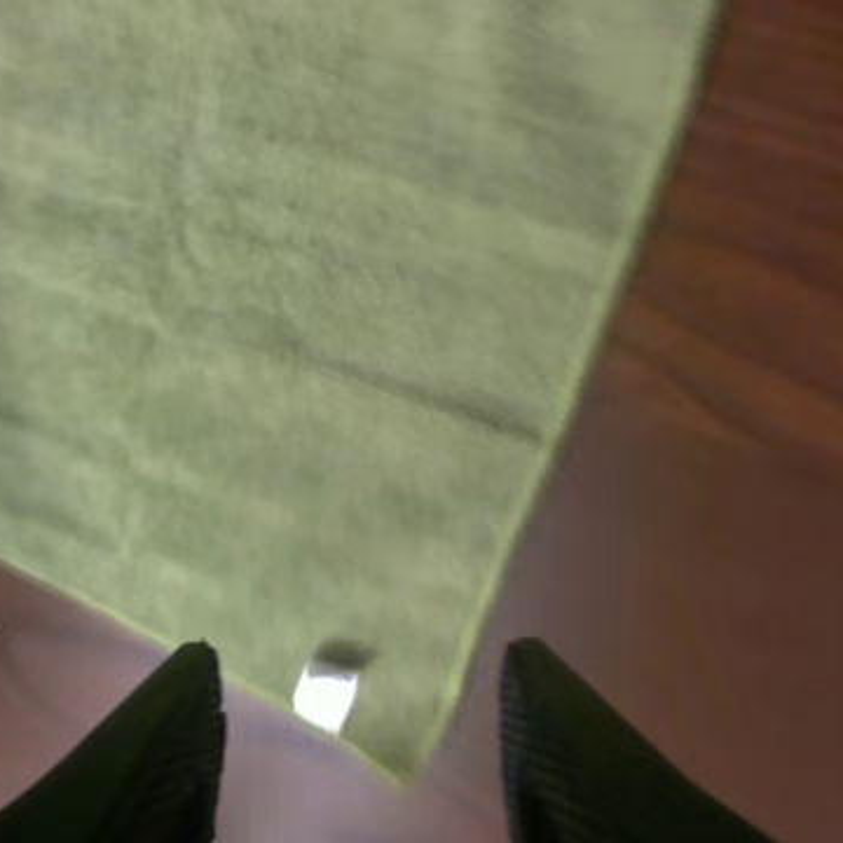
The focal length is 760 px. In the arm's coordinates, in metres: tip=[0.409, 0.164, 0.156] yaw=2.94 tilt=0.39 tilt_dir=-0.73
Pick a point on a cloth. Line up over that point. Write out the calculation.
Cloth: at (242, 230)
Spot straight below the gripper: (523, 412)
Offset right in the picture ≈ -0.100 m
Offset up in the picture ≈ 0.057 m
Picture right, in the arm's axes = (cos(yaw), sin(yaw)) = (cos(2.94), sin(2.94)) = (-0.980, 0.200)
Picture up, in the arm's axes = (-sin(yaw), cos(yaw)) = (-0.200, -0.980)
Move = offset right · picture right + offset up · picture up = -0.100 · (-0.980, 0.200) + 0.057 · (-0.200, -0.980) = (0.087, -0.076) m
Goal = tip + move = (0.409, 0.164) + (0.087, -0.076) = (0.496, 0.088) m
Distance to move = √(0.087² + (-0.076)²) = 0.116 m
Lined up to begin with (within 0.02 m)? 0.116 ≥ 0.02, so no
